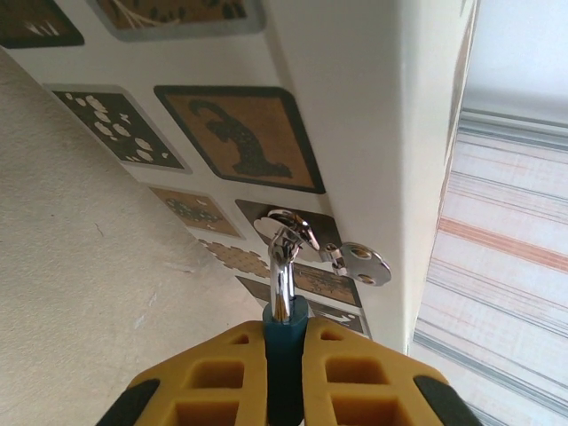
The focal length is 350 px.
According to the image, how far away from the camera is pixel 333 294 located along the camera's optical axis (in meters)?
0.12

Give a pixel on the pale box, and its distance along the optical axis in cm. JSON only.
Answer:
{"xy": [355, 89], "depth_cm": 5.2}

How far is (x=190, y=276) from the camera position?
19.0 centimetres

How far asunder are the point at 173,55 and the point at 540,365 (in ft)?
2.40

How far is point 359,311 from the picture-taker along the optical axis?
12.6cm

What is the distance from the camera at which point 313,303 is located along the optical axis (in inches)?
5.57

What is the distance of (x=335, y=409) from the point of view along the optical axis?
0.06 meters

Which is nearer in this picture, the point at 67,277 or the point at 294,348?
the point at 294,348

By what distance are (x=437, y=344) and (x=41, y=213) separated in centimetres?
67.7

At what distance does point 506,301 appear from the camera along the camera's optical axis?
61.3 centimetres

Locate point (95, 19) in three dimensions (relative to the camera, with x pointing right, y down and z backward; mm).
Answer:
(-33, -34, -61)

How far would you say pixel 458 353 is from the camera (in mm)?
612

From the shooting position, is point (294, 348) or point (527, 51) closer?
point (294, 348)

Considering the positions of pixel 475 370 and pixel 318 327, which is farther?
pixel 475 370

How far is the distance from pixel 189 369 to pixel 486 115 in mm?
842

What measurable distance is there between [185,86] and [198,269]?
0.464ft

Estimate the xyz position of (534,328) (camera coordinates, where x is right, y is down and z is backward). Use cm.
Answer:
(43.5, 20.2, -58.5)

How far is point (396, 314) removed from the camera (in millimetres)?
114

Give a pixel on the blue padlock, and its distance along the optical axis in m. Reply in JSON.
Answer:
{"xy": [286, 356], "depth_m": 0.080}
